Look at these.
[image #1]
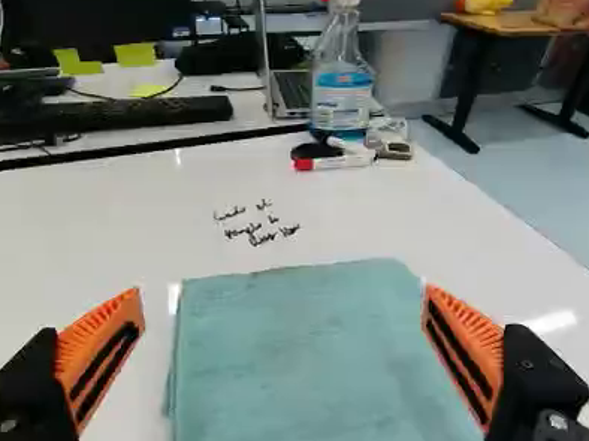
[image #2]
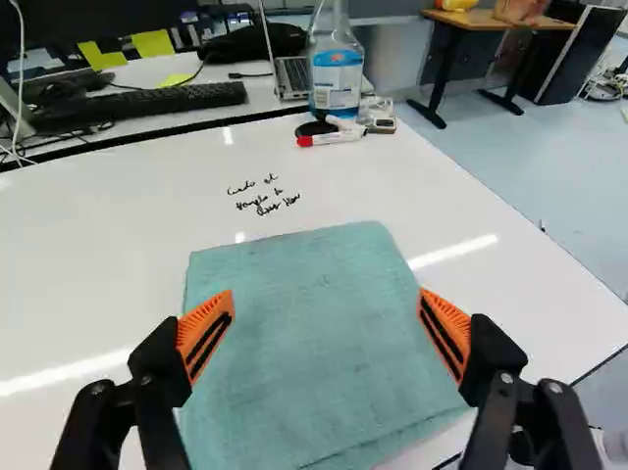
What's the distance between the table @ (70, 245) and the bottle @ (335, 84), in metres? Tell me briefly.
Approximately 0.498 meters.

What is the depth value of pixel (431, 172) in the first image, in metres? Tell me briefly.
The camera is 0.570 meters from pixel (431, 172) in the first image.

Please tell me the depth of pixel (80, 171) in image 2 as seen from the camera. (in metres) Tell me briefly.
Approximately 0.401 meters.

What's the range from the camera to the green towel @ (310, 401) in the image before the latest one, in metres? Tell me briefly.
Its depth is about 0.273 meters.

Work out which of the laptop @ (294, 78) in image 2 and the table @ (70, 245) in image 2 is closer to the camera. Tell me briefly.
The table is closest.

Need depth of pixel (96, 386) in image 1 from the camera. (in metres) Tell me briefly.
Close to 0.135 meters.

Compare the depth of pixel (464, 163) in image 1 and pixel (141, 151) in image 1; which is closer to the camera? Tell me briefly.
Pretty sure it's pixel (141, 151) in image 1.

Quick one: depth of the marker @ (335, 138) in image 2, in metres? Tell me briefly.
The depth is 0.440 meters.

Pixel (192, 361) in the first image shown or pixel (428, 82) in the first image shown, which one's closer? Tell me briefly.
Pixel (192, 361) in the first image shown, it seems.

